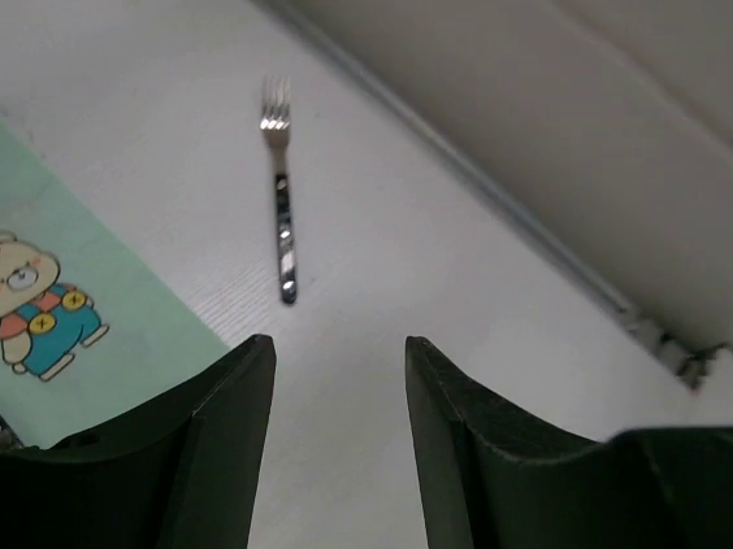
how far away is the point at column 157, row 12 from the camera in this shot
Answer in meters. Number only. -> 0.492
Estimate how far from the lens the point at column 417, row 200 is. Answer in meters. Number only. -> 0.471
The point at column 278, row 534 nearer to the lens than the point at column 380, row 1? -> Yes.
How far back from the lens is the point at column 368, row 240? Answer in meters. Number only. -> 0.437
How far is the point at column 229, row 33 located from the point at column 417, row 200? Answer in meters. Number only. -> 0.252
